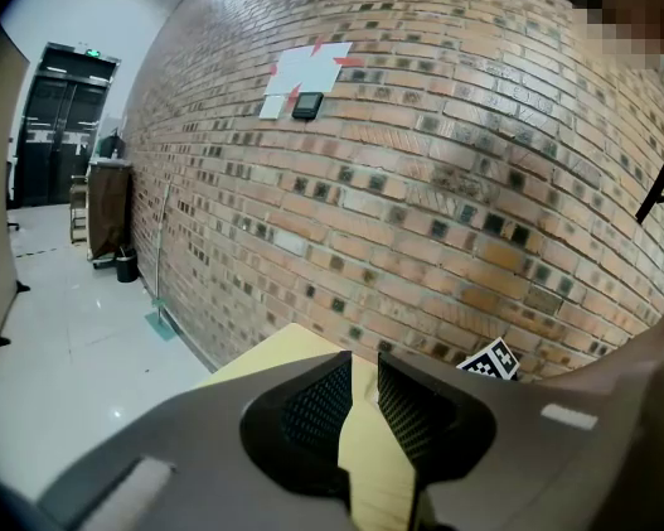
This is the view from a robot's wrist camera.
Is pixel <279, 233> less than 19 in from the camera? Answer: No
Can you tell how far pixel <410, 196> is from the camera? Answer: 16.6 in
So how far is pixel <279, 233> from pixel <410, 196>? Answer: 16.4 in
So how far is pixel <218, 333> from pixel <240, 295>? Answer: 13.9 in
